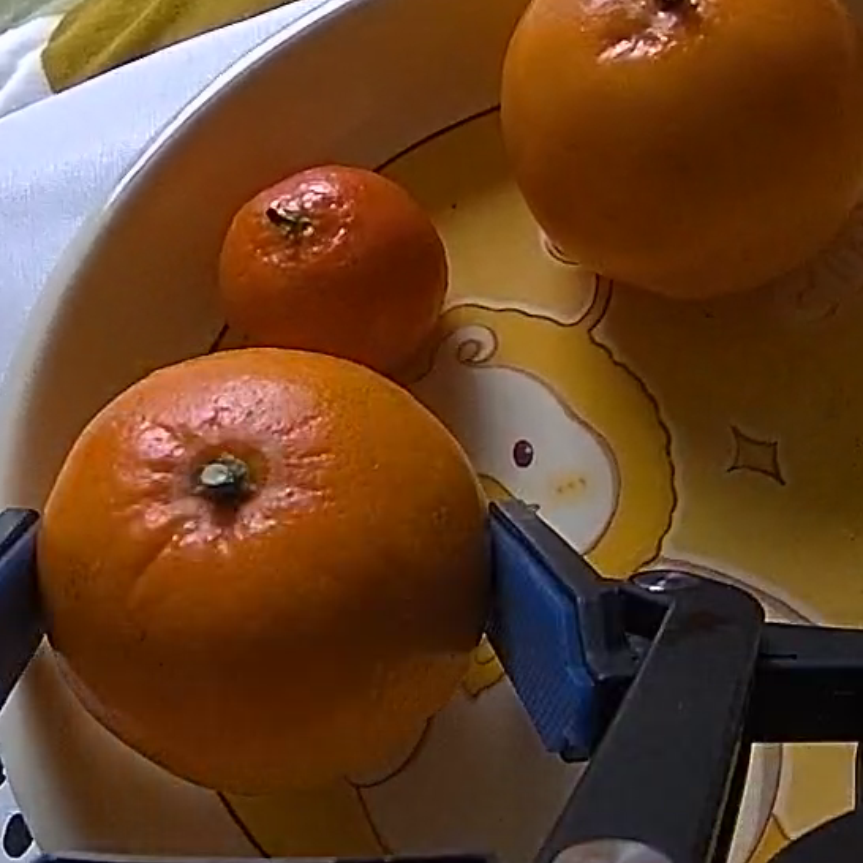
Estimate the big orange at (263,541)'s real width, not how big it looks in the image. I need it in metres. It measures about 0.051 m.
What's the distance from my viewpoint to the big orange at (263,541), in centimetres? Approximately 12.2 cm.
